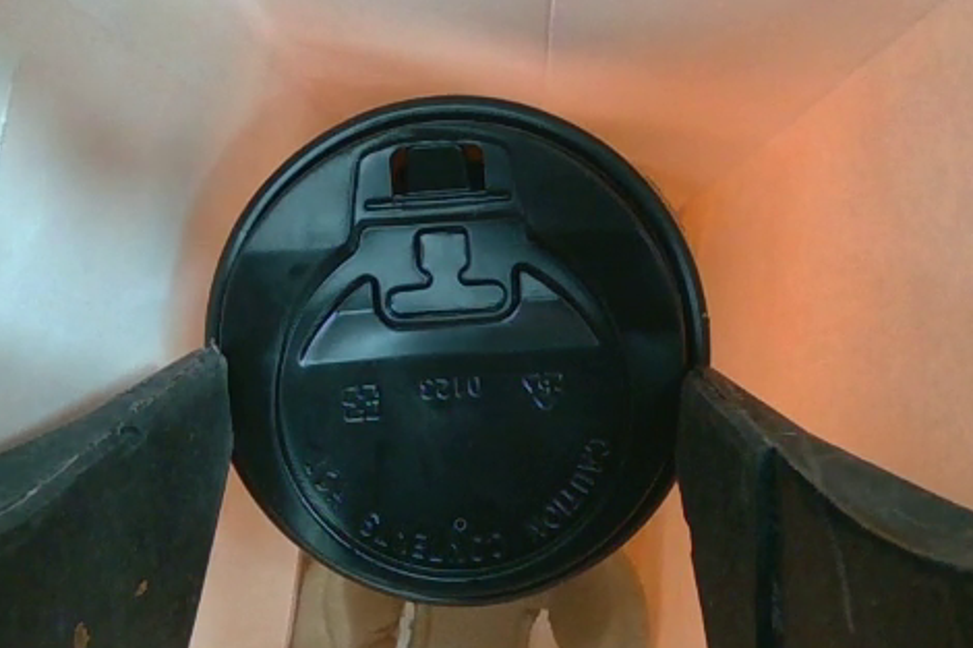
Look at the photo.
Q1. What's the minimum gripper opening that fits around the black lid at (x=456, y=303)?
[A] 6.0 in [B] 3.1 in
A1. [B] 3.1 in

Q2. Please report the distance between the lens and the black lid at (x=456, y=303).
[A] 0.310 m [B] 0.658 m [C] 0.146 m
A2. [C] 0.146 m

